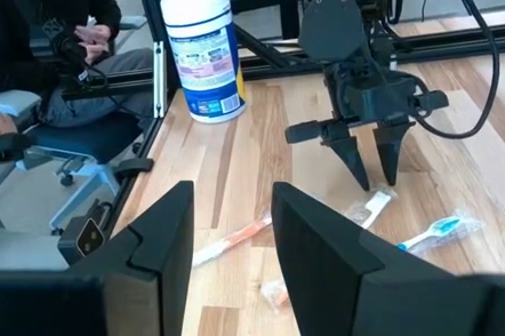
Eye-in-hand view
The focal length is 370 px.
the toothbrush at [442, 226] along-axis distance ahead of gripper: 225 millimeters
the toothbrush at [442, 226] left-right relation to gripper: right
